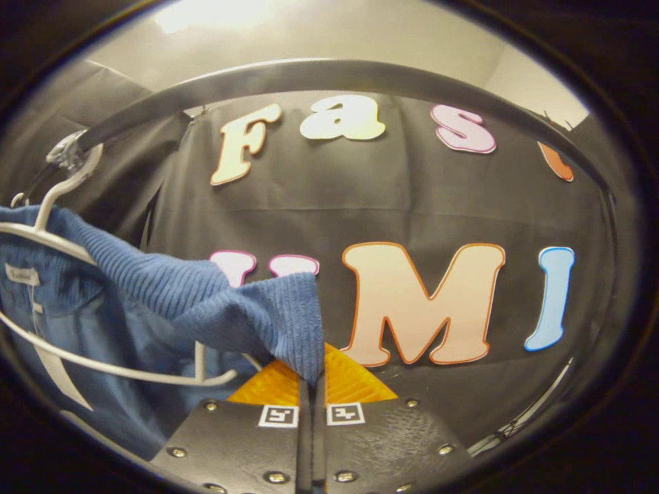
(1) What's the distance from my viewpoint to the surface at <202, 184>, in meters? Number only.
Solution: 0.644
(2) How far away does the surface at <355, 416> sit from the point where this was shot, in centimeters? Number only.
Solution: 5.5
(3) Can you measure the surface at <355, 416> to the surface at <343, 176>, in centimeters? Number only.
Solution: 53.2
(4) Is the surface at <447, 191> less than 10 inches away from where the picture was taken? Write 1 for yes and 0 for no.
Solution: 0
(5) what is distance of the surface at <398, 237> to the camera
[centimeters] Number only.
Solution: 44.1
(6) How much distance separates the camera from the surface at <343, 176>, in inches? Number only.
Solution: 20.3
